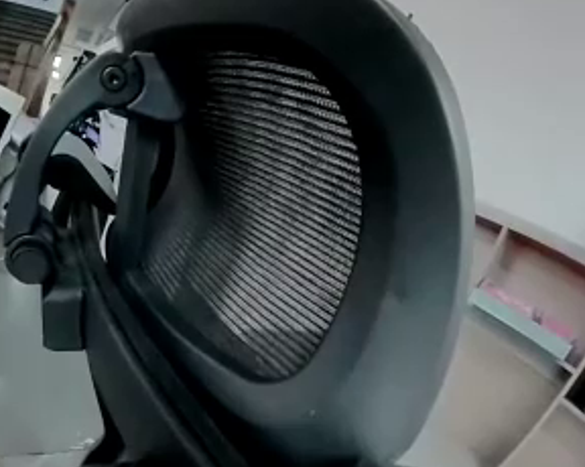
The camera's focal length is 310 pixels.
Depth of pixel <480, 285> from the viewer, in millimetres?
717 mm
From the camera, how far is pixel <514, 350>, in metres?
0.665 m
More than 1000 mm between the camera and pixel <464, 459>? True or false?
false
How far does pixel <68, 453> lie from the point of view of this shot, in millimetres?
523 mm
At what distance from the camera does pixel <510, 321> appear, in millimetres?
639 mm
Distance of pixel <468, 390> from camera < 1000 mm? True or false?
true
